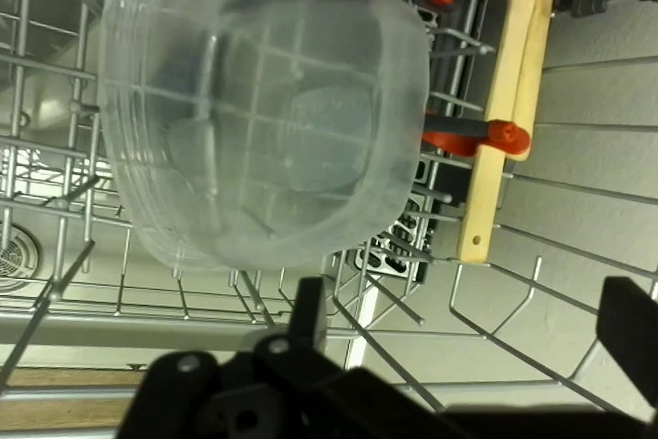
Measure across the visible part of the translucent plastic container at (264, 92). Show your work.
Physical size ≈ 15.6 cm
Edge pixels: (104, 134), (420, 134)
Apparent size = 420 - 104 = 316 px
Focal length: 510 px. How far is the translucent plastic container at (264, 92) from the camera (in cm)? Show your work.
Depth = focal length * physical size / apparent size = 510 * 15.6 / 316 = 25.2 cm
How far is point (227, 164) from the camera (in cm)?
24.0
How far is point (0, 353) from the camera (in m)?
0.607
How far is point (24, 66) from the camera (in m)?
0.265
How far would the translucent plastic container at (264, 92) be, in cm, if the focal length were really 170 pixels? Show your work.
Depth = focal length * physical size / apparent size = 170 * 15.6 / 316 = 8.4 cm
